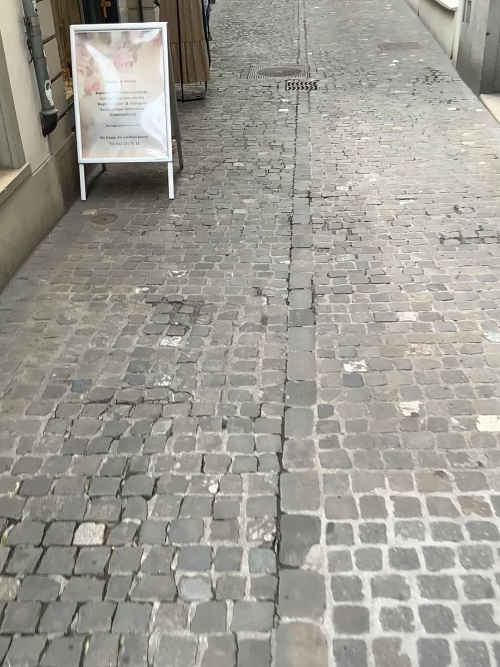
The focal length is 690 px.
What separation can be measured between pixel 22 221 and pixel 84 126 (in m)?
1.27

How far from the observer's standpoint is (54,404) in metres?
2.66

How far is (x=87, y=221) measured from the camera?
442 centimetres

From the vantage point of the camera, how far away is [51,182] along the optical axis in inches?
178

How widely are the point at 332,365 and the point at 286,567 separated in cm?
108

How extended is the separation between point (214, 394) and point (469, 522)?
1.07 meters

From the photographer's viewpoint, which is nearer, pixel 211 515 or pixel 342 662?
pixel 342 662

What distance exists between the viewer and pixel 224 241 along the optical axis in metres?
4.04

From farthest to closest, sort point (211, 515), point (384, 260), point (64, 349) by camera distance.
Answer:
point (384, 260) → point (64, 349) → point (211, 515)

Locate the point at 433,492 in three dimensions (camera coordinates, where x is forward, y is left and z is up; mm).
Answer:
(2159, -570, -493)

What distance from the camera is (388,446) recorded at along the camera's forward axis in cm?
237

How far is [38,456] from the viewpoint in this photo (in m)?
2.39

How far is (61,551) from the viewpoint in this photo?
2.02 metres

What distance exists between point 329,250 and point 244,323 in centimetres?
93

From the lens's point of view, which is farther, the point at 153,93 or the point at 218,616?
the point at 153,93

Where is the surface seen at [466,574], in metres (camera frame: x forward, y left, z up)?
(1.88, -0.58, -0.65)

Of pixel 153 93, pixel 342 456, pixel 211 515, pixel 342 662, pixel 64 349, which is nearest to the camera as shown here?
pixel 342 662

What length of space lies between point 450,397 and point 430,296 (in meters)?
0.86

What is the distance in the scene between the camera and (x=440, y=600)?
1.81 meters

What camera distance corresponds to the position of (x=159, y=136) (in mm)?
4746

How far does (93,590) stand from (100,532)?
8.5 inches

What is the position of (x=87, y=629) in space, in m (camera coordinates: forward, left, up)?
(1.78, 0.41, -0.75)

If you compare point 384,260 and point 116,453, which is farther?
point 384,260
